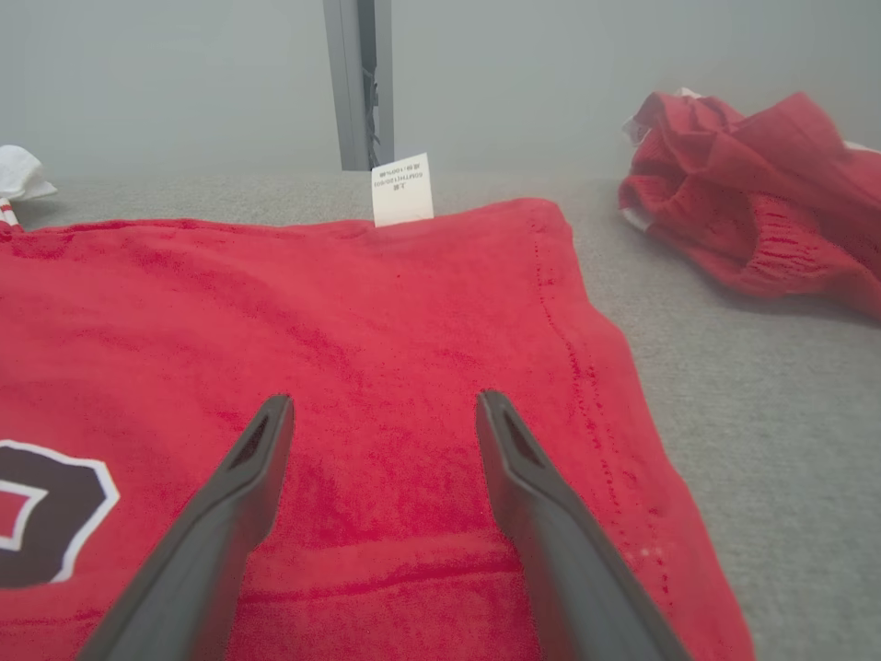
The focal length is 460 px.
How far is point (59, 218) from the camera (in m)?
0.257
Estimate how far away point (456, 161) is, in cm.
56.0
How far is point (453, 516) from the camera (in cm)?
10.7
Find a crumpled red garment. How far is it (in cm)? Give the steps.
Location: (792, 201)
Edge pixels: (784, 295), (827, 116)
Size in pixels = √((827 - 784)² + (295 - 116)²) = 184 px
Physical size ≈ 5.9 cm
Depth = focal length · physical size / size in pixels = 460 · 5.9 / 184 = 14.8 cm
